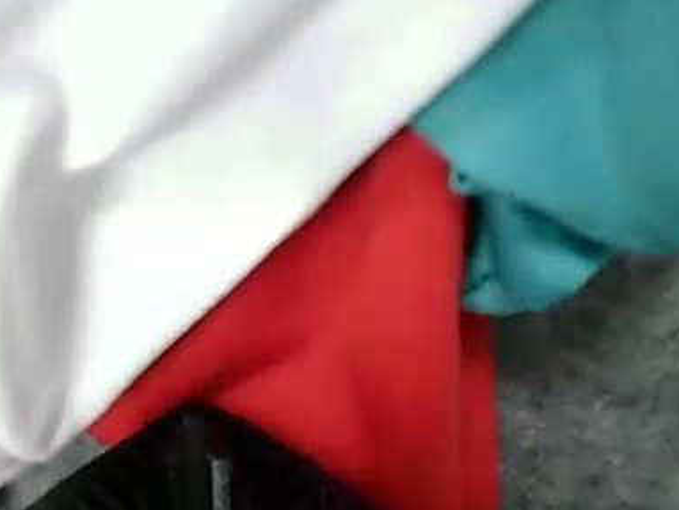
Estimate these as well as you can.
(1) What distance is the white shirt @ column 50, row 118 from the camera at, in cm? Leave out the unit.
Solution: 11.6
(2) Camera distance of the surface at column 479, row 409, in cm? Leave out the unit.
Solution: 12.2
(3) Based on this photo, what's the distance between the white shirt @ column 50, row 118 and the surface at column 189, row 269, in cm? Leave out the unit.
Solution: 3.0
